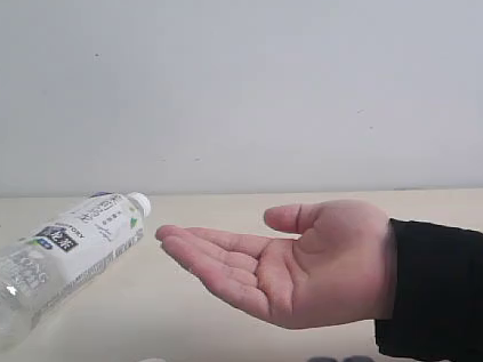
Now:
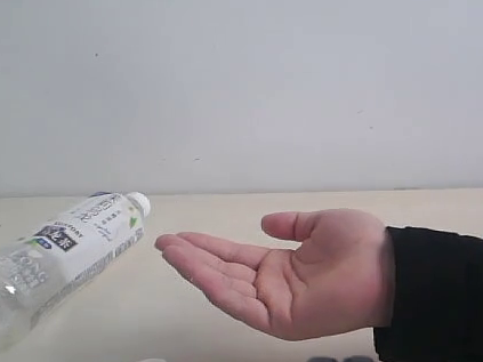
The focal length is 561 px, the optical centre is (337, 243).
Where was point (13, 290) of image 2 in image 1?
[13, 291]
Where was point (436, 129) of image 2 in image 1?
[437, 129]
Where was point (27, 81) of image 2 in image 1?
[28, 82]
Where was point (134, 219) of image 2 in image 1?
[134, 220]
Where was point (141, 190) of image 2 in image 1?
[141, 190]
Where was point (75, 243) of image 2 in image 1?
[76, 244]
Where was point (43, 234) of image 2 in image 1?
[44, 235]
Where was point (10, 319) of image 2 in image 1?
[11, 319]
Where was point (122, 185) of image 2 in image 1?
[121, 186]
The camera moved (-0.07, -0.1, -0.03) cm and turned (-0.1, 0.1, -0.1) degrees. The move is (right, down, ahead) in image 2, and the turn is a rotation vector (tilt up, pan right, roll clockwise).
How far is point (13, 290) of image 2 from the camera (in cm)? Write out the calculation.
In image 1: (13, 291)
Lens distortion: small
With the camera's turn undone = (13, 291) rotated by (0.1, -0.1, 0.1) degrees = (12, 289)
Shift in x = 12 - 13 = -1 px, too small to triangulate
Depth ≈ 41.5 cm
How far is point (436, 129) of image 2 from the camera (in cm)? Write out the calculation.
In image 1: (437, 129)
Lens distortion: small
With the camera's turn undone = (437, 129) rotated by (0.1, -0.1, 0.1) degrees = (436, 128)
Shift in y = 128 - 129 = -1 px, too small to triangulate
Depth ≈ 64.6 cm
